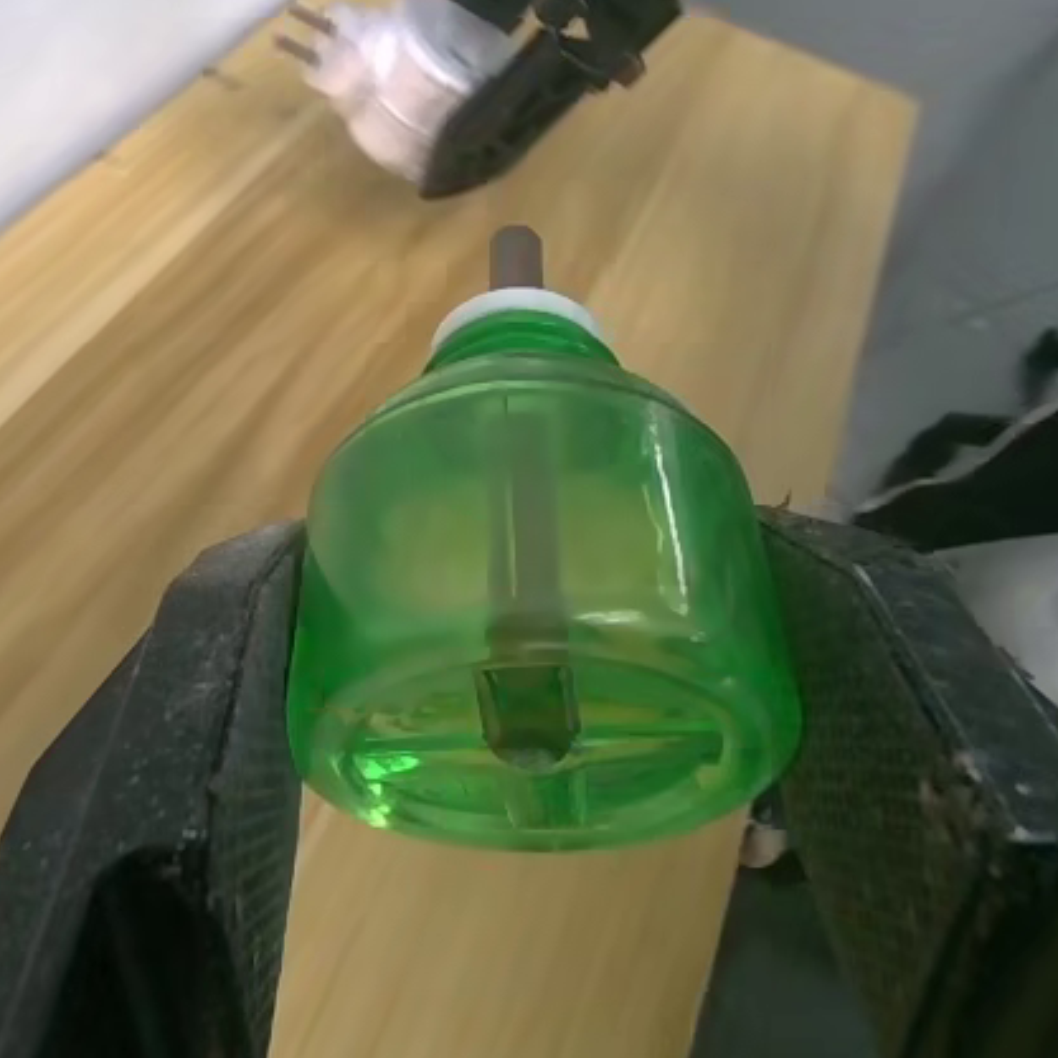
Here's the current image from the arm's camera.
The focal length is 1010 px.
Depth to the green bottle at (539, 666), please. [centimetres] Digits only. 7.6
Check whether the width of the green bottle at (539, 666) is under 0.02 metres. no
